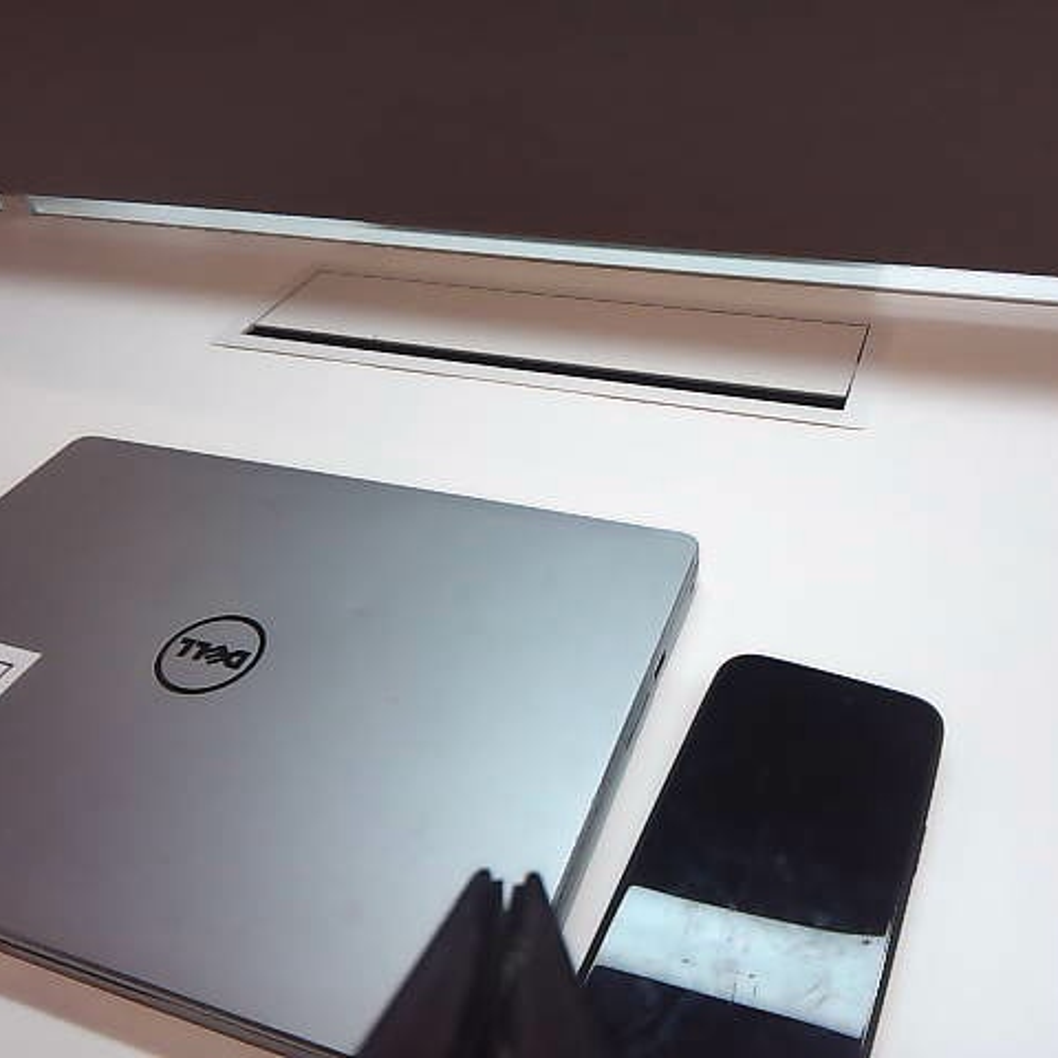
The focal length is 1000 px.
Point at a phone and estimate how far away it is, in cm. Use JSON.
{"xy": [774, 849], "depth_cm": 30.8}
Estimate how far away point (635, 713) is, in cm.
35.0
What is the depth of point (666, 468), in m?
0.488
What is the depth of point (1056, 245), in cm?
55.5
